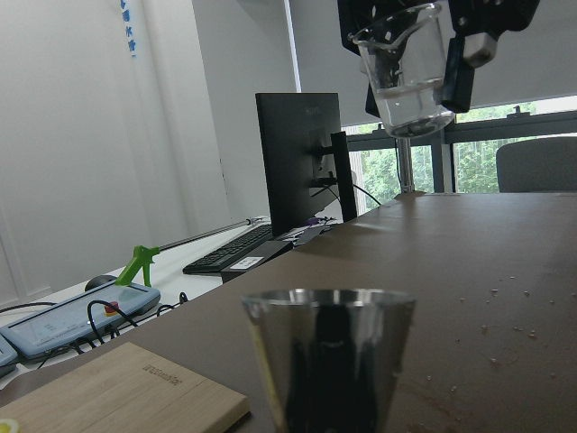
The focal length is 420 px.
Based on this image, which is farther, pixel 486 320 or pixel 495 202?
pixel 495 202

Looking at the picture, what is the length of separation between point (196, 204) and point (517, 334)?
87.59 inches

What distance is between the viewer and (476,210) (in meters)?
1.03

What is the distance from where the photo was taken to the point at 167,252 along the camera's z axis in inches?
57.23

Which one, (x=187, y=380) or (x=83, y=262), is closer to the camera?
(x=187, y=380)

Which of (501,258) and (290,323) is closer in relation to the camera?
(290,323)

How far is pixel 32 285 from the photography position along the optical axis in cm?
227.0

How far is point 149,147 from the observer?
258.4 centimetres

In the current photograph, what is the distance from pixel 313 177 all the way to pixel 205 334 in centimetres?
60.6

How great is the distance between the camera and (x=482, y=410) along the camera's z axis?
0.38m

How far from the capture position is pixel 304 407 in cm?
18.8

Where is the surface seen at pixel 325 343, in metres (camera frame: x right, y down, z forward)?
(0.016, 0.054, 0.183)

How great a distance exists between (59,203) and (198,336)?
212.8cm

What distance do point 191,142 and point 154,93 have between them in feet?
1.17

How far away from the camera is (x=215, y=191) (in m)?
2.45

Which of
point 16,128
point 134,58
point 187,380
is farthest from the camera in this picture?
point 134,58

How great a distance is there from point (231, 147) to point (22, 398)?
2.05m

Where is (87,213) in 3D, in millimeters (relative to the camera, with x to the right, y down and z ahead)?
(-1194, -33, 2479)

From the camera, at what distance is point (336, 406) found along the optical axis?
18.8 cm

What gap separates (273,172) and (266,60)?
193.4 centimetres

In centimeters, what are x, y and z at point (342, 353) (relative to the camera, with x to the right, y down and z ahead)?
(2.4, 5.9, 18.5)

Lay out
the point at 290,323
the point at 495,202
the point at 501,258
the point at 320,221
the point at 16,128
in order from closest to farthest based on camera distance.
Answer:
the point at 290,323 → the point at 501,258 → the point at 495,202 → the point at 320,221 → the point at 16,128

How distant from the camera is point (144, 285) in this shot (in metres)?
1.12
